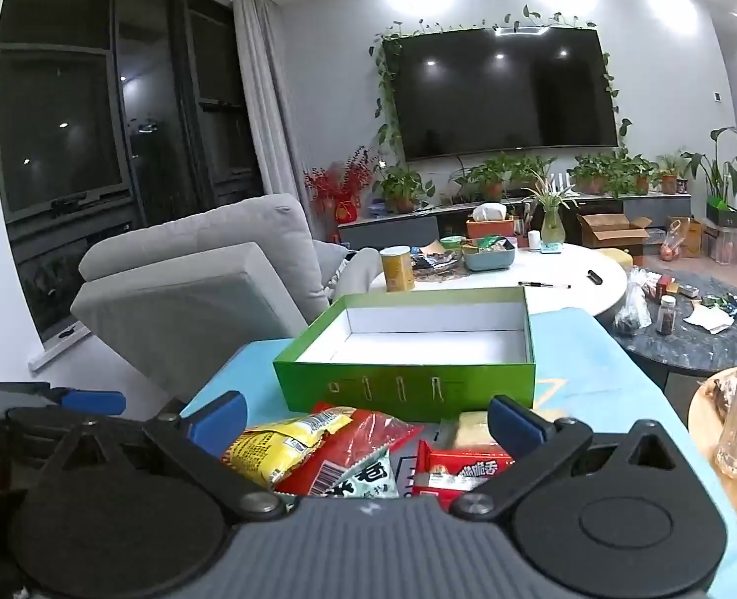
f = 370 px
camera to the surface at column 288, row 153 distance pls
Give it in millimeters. 2403 mm
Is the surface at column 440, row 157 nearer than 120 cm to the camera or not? no
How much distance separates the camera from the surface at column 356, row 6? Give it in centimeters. 211.3 cm
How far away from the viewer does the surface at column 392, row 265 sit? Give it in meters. 1.010 m
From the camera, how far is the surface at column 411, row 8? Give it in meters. 2.048 m
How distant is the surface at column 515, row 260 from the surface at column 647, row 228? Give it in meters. 1.516 m
